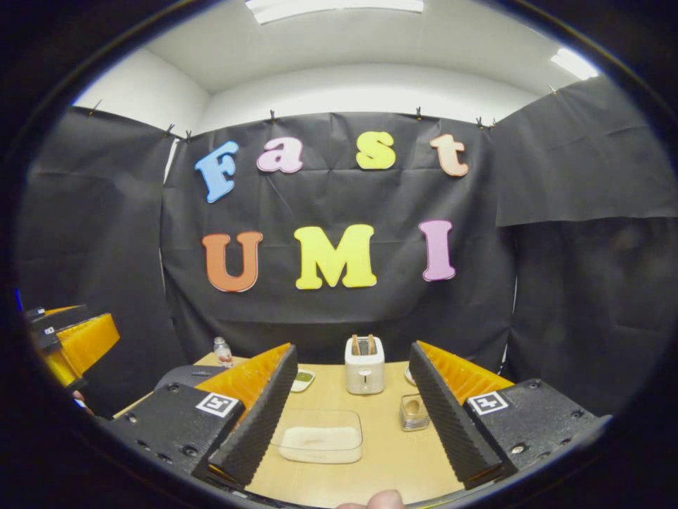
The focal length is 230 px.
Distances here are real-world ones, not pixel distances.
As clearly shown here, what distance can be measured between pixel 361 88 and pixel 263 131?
2.571ft

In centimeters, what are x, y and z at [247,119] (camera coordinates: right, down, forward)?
(-58.2, -95.0, 108.6)

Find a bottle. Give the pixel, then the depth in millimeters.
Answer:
(222, 350), 653 millimeters

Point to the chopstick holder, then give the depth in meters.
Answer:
(412, 414), 0.406 meters

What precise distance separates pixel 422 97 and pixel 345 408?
1.934 meters

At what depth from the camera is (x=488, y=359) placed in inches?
35.94

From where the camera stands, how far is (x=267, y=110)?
1.097m

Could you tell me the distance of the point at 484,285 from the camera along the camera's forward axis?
3.101 feet

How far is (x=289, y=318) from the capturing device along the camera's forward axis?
0.962 meters

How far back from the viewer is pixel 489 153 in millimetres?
999

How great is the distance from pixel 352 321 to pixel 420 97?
1644mm

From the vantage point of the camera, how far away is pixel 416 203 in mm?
1005

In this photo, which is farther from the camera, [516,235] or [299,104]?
[299,104]

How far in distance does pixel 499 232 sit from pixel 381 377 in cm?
96.1

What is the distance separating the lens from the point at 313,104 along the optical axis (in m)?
1.110

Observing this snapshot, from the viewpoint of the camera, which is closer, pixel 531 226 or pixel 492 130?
pixel 531 226

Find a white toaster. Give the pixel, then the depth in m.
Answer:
(364, 367), 0.602 m

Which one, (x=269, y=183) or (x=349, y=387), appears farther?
(x=269, y=183)

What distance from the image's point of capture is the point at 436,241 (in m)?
0.983

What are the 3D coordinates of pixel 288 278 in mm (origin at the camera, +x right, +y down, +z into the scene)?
(-224, 118, 984)
